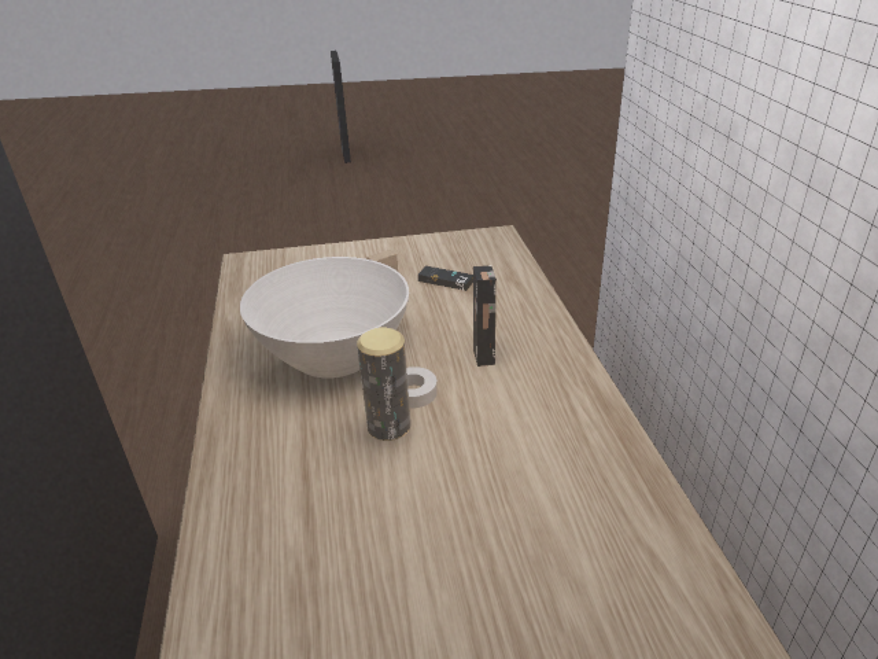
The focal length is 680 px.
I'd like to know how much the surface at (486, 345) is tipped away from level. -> 90°
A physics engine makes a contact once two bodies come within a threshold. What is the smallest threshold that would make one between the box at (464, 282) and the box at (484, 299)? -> 0.169 m
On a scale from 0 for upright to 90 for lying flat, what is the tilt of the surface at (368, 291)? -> 29°
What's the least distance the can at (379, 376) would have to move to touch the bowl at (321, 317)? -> 0.044 m
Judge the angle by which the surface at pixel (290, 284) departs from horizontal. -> 67°
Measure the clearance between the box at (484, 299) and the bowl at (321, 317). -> 0.086 m
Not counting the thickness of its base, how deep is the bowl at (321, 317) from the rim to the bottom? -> 0.094 m
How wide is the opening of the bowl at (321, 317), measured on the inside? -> 0.214 m
